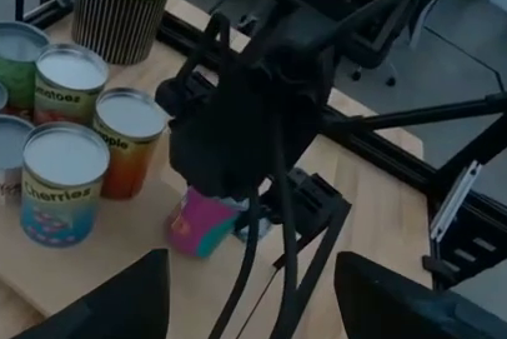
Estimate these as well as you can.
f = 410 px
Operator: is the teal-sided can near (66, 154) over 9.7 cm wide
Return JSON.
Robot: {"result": false}
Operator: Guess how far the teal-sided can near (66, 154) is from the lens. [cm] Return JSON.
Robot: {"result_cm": 33}
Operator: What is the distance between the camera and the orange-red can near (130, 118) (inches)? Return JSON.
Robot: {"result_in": 15}
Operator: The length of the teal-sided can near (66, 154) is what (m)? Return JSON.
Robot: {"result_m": 0.12}
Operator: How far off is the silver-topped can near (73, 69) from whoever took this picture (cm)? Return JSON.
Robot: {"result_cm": 39}
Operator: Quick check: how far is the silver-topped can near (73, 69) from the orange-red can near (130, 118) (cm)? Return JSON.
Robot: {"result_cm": 8}
